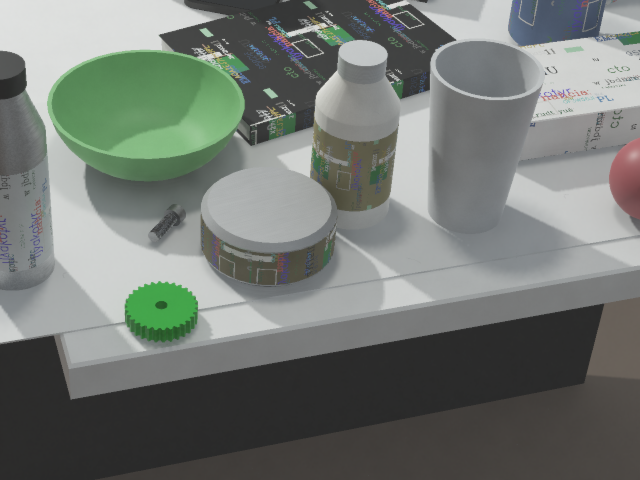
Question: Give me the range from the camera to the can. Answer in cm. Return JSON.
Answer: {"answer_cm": 86.3}

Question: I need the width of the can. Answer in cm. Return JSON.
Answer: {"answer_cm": 8.2}

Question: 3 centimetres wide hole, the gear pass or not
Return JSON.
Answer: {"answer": false}

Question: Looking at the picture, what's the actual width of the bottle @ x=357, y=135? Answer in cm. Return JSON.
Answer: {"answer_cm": 5.2}

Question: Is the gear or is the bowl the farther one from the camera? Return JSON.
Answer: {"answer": "bowl"}

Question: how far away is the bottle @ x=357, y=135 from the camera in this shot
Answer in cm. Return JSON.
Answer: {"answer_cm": 87.6}

